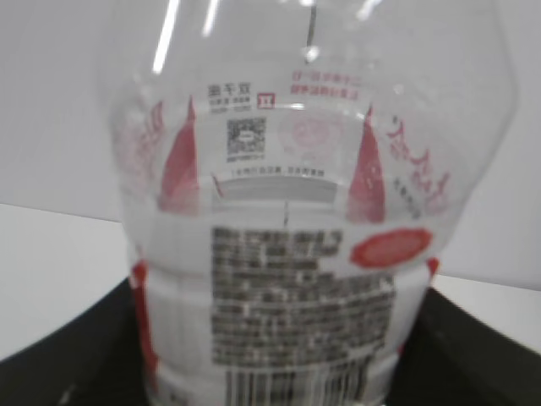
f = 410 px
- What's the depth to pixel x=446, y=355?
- about 7.0cm
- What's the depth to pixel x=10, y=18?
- about 39.0cm
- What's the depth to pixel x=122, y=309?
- about 8.5cm
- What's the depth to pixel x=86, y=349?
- about 7.1cm
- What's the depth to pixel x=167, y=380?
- about 7.4cm
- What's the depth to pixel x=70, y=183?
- about 47.0cm
